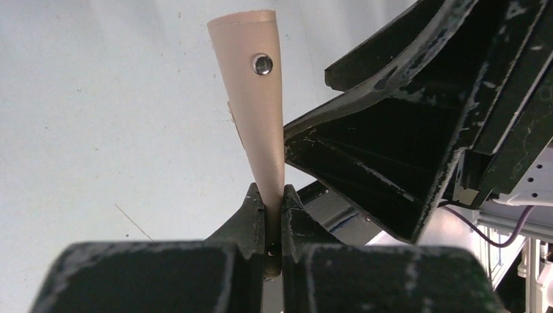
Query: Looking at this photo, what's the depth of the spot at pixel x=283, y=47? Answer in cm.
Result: 34.2
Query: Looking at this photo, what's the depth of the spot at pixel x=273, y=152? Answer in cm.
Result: 10.4
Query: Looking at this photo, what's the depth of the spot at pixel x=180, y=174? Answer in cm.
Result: 28.4
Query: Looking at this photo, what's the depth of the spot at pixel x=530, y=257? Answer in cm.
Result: 104.1
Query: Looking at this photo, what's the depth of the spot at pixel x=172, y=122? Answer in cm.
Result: 27.5
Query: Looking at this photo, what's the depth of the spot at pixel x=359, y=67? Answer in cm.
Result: 17.7
